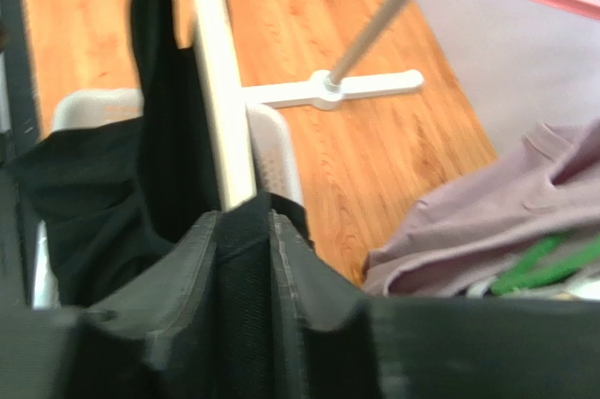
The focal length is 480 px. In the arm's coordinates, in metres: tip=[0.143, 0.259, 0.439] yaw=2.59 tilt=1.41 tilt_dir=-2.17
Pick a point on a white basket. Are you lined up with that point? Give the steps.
White basket: at (89, 108)
Going straight down, the gripper lands at: (241, 222)
Gap right in the image ~ -0.076 m
Gap up in the image ~ 0.251 m
Image right, in the arm's axes = (cos(yaw), sin(yaw)) = (cos(2.59), sin(2.59)) = (-0.852, 0.524)
Image up, in the arm's axes = (-sin(yaw), cos(yaw)) = (-0.524, -0.852)
Move = gap right * image right + gap up * image up = -0.076 * (-0.852, 0.524) + 0.251 * (-0.524, -0.852) = (-0.067, -0.254) m
Goal = tip + move = (0.143, 0.259) + (-0.067, -0.254) = (0.076, 0.005) m
Length of the move = sqrt((-0.067)**2 + (-0.254)**2) = 0.263 m
Lined up (within 0.02 m)? 0.263 >= 0.02, so no
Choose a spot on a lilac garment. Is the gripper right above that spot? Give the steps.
Lilac garment: at (552, 190)
Going straight down, the gripper lands at: (241, 222)
Gap right in the image ~ 0.253 m
Gap up in the image ~ 0.092 m
Image right, in the arm's axes = (cos(yaw), sin(yaw)) = (cos(2.59), sin(2.59)) = (-0.852, 0.524)
Image up, in the arm's axes = (-sin(yaw), cos(yaw)) = (-0.524, -0.852)
Move = gap right * image right + gap up * image up = 0.253 * (-0.852, 0.524) + 0.092 * (-0.524, -0.852) = (-0.264, 0.054) m
Goal = tip + move = (0.143, 0.259) + (-0.264, 0.054) = (-0.121, 0.313) m
Length of the move = sqrt((-0.264)**2 + 0.054**2) = 0.269 m
Lined up (within 0.02 m)? 0.269 >= 0.02, so no
